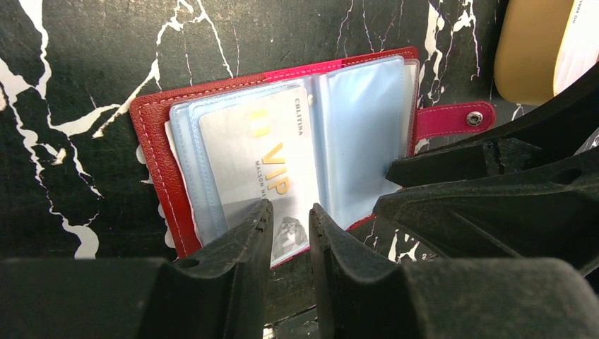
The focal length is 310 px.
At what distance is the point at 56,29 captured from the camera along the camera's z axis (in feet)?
0.320

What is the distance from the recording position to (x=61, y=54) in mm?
100

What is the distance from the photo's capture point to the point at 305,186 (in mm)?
161

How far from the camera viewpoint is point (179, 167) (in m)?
0.124

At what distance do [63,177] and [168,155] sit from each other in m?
0.037

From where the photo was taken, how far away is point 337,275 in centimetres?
6.7

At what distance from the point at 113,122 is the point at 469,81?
0.763ft

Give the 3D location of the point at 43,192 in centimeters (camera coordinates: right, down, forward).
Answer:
(-9.0, 0.7, 10.8)

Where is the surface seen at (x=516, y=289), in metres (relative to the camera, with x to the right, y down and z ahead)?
(0.023, 0.012, 0.032)

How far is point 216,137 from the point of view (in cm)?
12.6

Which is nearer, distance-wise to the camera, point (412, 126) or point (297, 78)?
point (297, 78)

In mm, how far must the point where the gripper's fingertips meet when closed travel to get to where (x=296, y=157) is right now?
26

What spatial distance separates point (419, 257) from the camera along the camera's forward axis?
26.2 cm

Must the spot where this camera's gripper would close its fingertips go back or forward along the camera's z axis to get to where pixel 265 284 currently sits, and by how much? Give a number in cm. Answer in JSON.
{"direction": "back", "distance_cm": 2.3}

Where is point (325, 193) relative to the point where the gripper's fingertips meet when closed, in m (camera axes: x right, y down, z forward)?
(0.020, -0.006, 0.022)

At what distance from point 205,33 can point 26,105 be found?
66 mm

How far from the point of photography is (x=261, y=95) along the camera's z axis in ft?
0.437

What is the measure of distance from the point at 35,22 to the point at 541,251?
0.207 meters

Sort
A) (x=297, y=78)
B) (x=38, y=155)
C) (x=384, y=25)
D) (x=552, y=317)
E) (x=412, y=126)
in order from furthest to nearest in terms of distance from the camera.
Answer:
(x=412, y=126)
(x=384, y=25)
(x=297, y=78)
(x=38, y=155)
(x=552, y=317)

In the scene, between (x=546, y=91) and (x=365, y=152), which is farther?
(x=546, y=91)

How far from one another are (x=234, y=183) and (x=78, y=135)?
0.201ft

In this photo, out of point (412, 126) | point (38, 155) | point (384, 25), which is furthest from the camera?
point (412, 126)

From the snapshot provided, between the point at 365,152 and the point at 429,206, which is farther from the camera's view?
the point at 365,152

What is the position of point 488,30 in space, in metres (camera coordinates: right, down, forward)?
(0.141, -0.103, 0.219)

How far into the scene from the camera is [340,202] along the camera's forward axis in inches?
7.08

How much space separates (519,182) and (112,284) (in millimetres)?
143

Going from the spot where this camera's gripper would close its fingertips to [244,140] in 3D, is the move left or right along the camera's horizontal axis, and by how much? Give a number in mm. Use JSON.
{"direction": "left", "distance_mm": 19}
